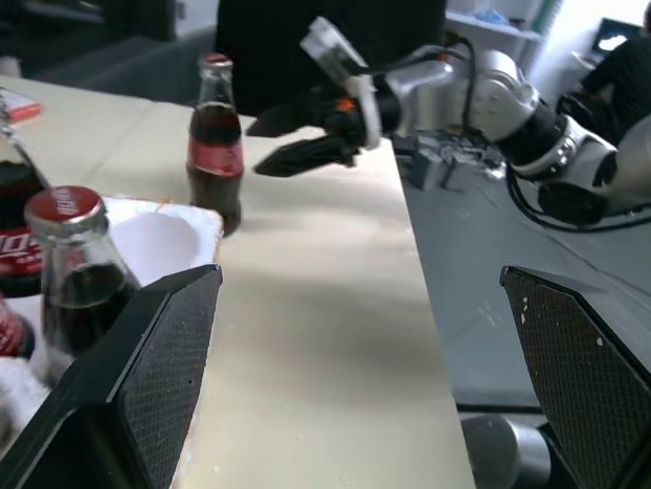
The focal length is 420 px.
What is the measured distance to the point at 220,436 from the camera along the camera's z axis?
27.5 centimetres

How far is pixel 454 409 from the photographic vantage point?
1.070ft

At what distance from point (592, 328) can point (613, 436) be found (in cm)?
1.7

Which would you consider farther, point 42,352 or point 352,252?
point 352,252

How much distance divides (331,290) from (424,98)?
19.5cm

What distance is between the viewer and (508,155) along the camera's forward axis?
0.39 meters

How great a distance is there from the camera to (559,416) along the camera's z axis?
0.08m

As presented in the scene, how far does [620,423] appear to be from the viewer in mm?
63

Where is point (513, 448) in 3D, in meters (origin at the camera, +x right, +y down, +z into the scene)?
(0.190, 0.207, 0.412)

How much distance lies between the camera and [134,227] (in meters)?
0.29

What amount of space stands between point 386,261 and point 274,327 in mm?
160

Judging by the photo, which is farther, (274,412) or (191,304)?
(274,412)

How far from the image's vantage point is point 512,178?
42.4cm

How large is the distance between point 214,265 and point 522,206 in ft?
1.38

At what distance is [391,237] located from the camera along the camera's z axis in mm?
496

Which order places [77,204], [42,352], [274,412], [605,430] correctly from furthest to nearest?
1. [274,412]
2. [42,352]
3. [77,204]
4. [605,430]

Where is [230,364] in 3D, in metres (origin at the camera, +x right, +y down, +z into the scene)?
(-0.074, 0.094, 0.319)

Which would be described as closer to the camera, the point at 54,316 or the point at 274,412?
the point at 54,316

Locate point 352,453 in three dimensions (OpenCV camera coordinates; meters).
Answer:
(0.018, 0.145, 0.283)

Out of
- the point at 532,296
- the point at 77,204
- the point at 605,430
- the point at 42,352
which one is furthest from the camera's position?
the point at 42,352

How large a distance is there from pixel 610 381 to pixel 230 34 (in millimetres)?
919

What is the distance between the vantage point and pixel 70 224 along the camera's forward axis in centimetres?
15.9

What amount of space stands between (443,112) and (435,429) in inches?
10.46
